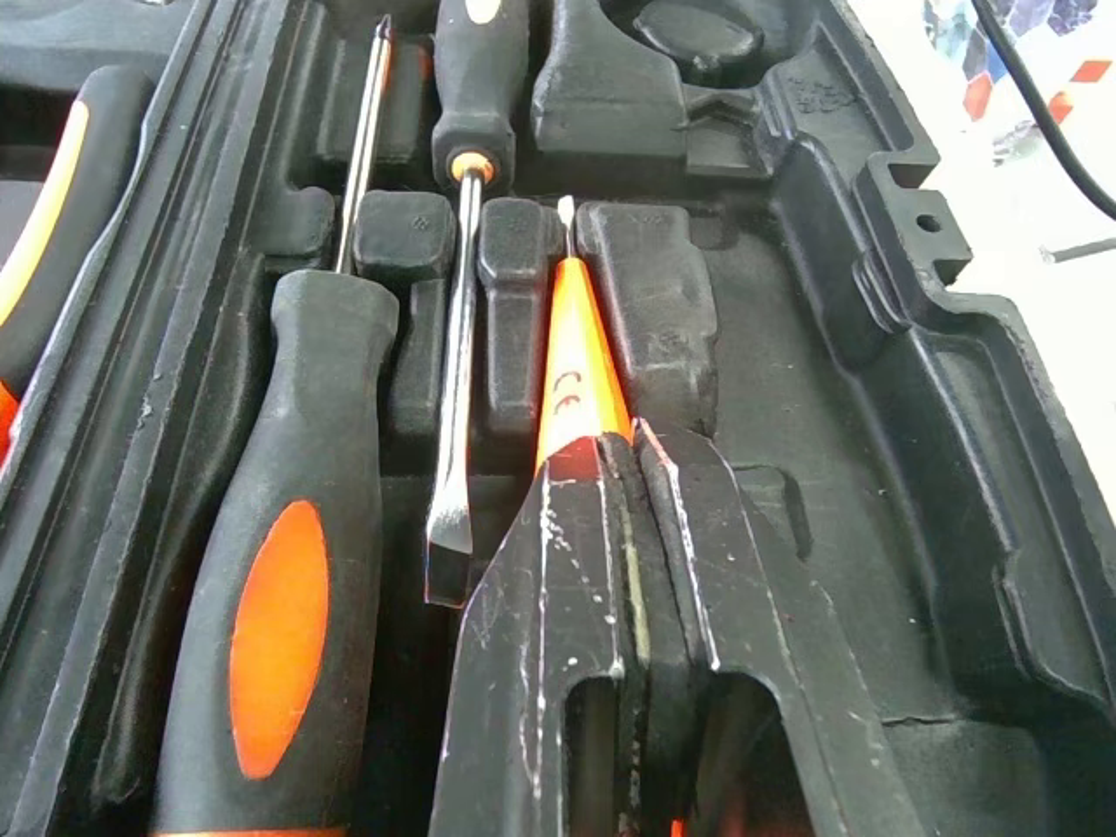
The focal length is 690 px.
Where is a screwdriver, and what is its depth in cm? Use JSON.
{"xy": [272, 679], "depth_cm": 8.0}
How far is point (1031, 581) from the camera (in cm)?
9.8
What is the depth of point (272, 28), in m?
0.145
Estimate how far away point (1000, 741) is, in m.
0.103
